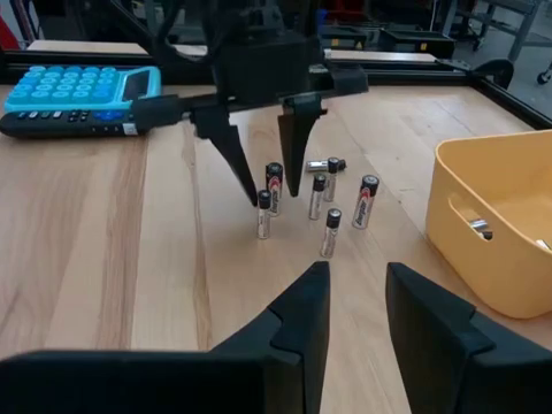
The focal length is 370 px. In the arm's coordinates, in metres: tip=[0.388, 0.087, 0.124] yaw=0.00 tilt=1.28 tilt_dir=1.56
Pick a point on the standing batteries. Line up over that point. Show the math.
Standing batteries: at (315, 198)
Spot straight below the gripper: below the picture
Error right in the picture ≈ -0.013 m
Error up in the picture ≈ 0.183 m
Picture right, in the arm's axes = (cos(yaw), sin(yaw)) = (cos(0.00), sin(0.00)) = (1.000, 0.000)
Picture up, in the arm's axes = (-sin(yaw), cos(yaw)) = (0.000, 1.000)
Move = error right × picture right + error up × picture up = -0.013 × (1.000, 0.000) + 0.183 × (0.000, 1.000) = (-0.013, 0.183) m
Goal = tip + move = (0.388, 0.087) + (-0.013, 0.183) = (0.375, 0.270) m
Length of the move = √((-0.013)² + 0.183²) = 0.183 m
Already lined up (within 0.02 m)? 0.183 ≥ 0.02, so no
